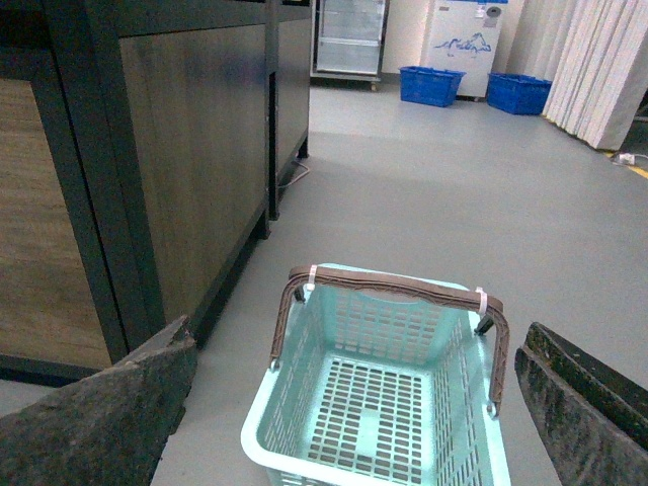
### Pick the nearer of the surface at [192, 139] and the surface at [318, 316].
the surface at [192, 139]

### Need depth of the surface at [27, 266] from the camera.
around 523 millimetres

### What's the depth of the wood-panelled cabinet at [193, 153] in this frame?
around 617 millimetres

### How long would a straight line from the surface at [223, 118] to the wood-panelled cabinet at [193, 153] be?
around 141 millimetres

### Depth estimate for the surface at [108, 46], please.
around 385 millimetres

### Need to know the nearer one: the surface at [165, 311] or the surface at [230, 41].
the surface at [165, 311]

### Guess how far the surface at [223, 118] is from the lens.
around 726 millimetres

